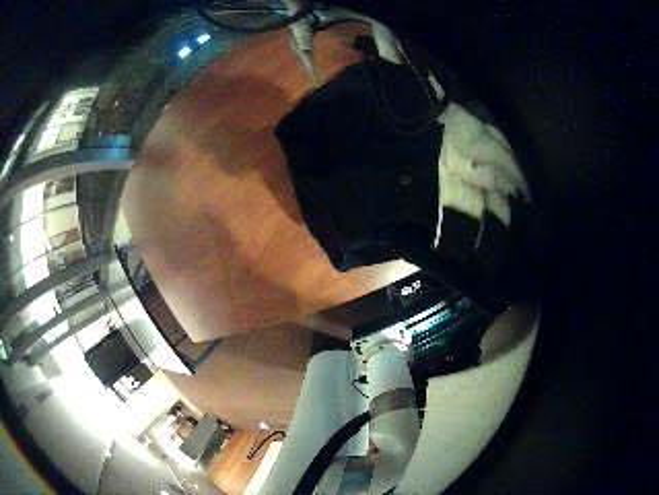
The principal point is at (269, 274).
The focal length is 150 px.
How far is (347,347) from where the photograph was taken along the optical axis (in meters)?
1.09

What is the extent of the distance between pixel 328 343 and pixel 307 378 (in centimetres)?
33.2

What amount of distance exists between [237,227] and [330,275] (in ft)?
0.58

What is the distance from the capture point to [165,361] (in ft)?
2.67

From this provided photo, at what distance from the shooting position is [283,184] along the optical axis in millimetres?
210

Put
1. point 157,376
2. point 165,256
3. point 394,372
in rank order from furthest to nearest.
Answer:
point 157,376
point 165,256
point 394,372

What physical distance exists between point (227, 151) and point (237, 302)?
0.29 m

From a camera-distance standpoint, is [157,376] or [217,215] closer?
[217,215]

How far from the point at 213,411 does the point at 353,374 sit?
4.75 m

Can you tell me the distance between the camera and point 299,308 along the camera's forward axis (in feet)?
0.90

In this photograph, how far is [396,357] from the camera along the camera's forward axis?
0.24 meters

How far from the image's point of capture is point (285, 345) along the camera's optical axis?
1324mm

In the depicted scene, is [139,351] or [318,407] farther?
[139,351]

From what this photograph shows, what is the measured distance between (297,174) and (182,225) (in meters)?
0.27

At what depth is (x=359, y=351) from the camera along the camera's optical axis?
307 millimetres

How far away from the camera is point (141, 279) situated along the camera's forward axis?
160.0 centimetres

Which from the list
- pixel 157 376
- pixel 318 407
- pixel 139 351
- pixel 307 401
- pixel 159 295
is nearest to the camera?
pixel 318 407

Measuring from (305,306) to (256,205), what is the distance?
19.4 centimetres

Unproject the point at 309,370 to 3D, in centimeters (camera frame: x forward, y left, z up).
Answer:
(102.3, -31.4, -72.1)

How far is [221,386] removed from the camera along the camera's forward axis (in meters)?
2.24

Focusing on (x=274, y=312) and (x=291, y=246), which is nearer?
(x=291, y=246)

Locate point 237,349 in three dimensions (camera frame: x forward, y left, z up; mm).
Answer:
(1614, 340, -848)

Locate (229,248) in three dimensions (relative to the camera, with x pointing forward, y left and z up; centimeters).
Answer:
(28.6, 7.3, 4.9)
